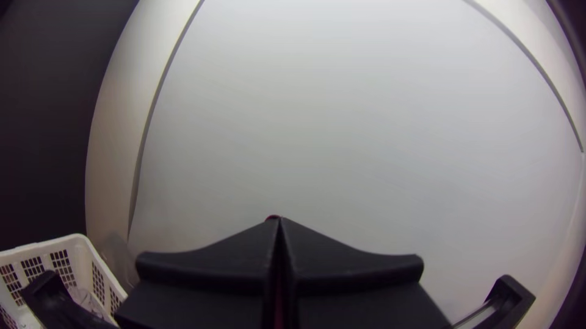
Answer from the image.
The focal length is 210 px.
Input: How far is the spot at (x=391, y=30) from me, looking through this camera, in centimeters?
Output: It's about 35.9cm away.
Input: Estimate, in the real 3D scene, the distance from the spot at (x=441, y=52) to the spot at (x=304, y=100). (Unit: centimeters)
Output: roughly 36.3cm
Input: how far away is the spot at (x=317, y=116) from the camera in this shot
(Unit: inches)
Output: The spot at (x=317, y=116) sits about 17.1in away.
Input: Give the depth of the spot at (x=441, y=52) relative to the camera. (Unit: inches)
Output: Its depth is about 12.5in.
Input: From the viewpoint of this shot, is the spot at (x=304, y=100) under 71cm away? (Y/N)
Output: Y
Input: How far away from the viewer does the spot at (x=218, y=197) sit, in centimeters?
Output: 52.6cm.
